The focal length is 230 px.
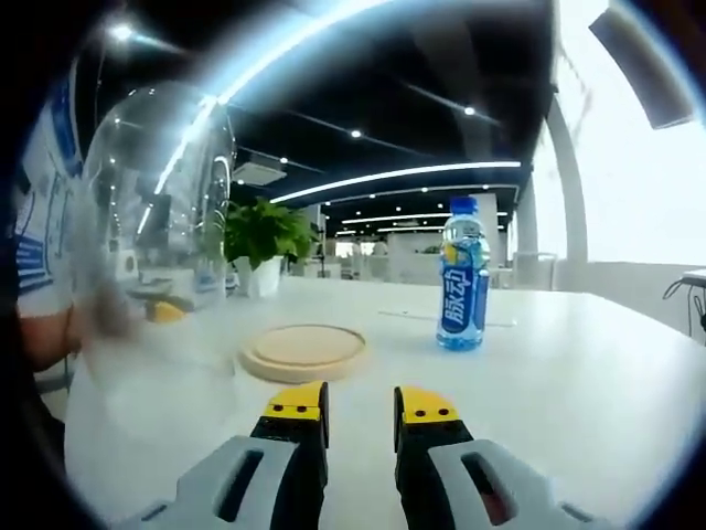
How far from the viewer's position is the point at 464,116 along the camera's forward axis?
245.4cm

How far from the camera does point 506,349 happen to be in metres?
0.267

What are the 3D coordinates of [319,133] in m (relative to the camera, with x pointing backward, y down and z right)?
(-3.020, -2.079, -0.647)

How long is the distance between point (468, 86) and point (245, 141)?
3316 millimetres

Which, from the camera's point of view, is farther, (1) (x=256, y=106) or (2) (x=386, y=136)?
(2) (x=386, y=136)

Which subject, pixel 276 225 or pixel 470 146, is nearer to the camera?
pixel 276 225

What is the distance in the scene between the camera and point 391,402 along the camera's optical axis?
0.579 ft

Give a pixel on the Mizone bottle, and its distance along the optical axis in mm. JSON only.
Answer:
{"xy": [462, 277], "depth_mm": 277}

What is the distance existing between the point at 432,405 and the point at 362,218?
5209 mm

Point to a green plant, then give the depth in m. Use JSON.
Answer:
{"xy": [265, 236], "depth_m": 0.630}

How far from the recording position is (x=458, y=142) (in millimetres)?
3095

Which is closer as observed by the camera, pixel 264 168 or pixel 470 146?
pixel 470 146

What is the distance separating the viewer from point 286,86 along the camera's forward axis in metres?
1.990

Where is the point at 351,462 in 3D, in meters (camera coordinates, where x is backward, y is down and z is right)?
(-0.107, 0.115, -0.007)

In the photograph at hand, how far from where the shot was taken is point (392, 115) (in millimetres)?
2636

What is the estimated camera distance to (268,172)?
12.426ft

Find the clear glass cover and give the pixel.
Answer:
(154, 210)

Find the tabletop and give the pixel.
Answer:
[574,387]

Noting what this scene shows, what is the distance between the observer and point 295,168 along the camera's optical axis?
3.965 m

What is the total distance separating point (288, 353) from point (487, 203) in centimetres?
530.1

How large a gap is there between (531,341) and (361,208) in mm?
5084
